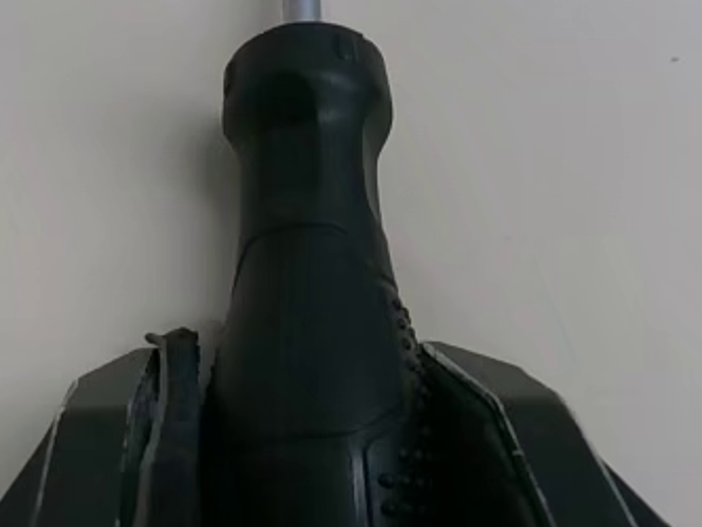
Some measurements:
### What is the Euclidean distance between the black-handled screwdriver at <306, 211> and the point at <528, 106>? (in centimeters) Roughly is fine.
5 centimeters

### Along the viewing direction, how far away is the black-handled screwdriver at <306, 211>? (in centimeters) Roughly is fine.
9 centimeters

### Which is nearest the camera out of the point at <291, 266> and the point at <74, 513>?
the point at <74, 513>

### Which one is less deep in the scene, the point at <239, 433> or the point at <140, 283>?
the point at <239, 433>

### how far between the point at <180, 91> and the point at <327, 285>
(in centimeters) Roughly is fine.
5 centimeters

### From the camera's viewpoint, is the point at <327, 285> closer in than the point at <180, 91>? Yes or no?
yes

### What depth would a depth sensor at the camera report for the point at <528, 106>? (in centimeters) Roughly is fine.
12 centimeters

